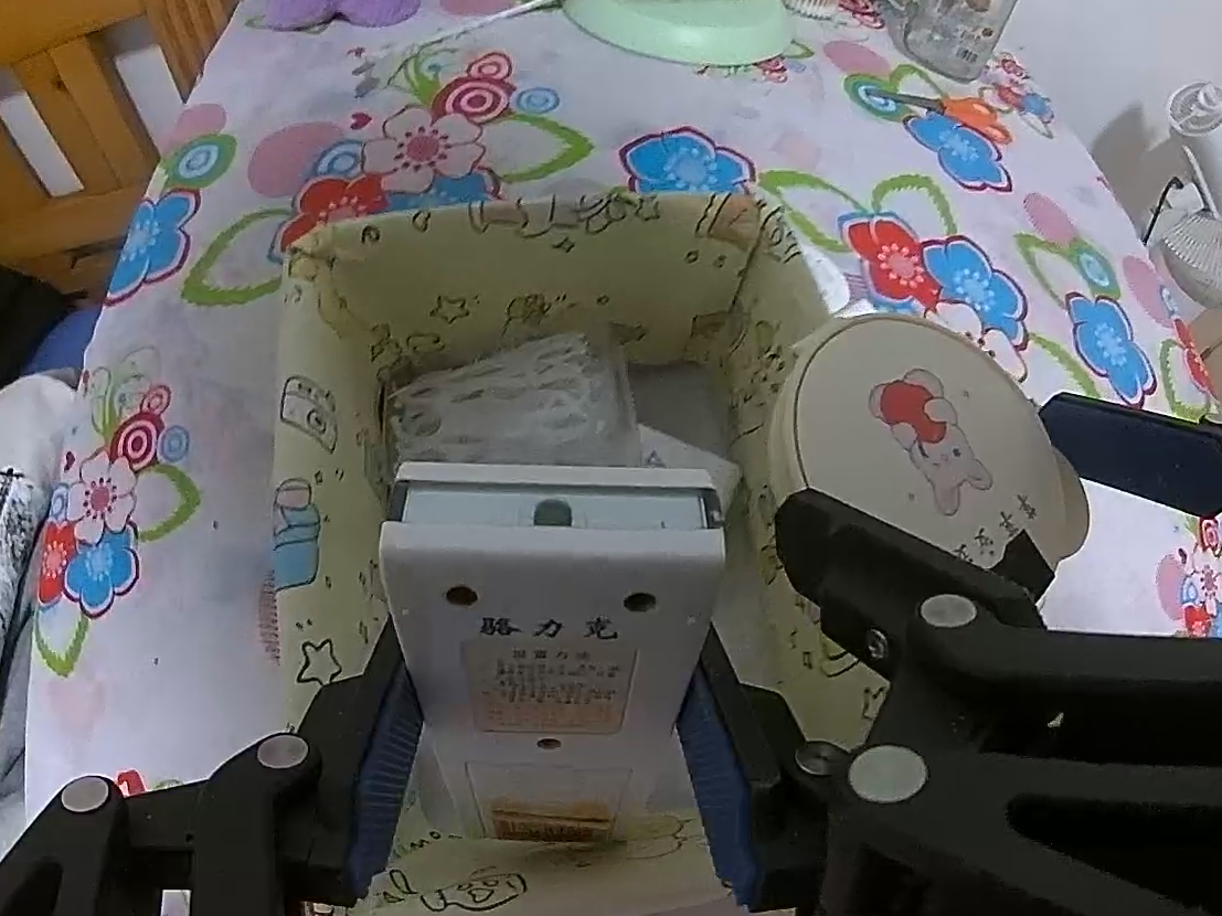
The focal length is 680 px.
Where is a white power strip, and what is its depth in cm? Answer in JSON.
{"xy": [550, 629], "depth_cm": 9.0}
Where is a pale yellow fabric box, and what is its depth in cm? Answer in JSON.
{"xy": [317, 385], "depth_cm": 17.6}
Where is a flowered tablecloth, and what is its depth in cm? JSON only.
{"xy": [958, 163], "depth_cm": 36.8}
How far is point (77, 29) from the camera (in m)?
0.40
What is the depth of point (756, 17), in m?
0.40
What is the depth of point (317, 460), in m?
0.17
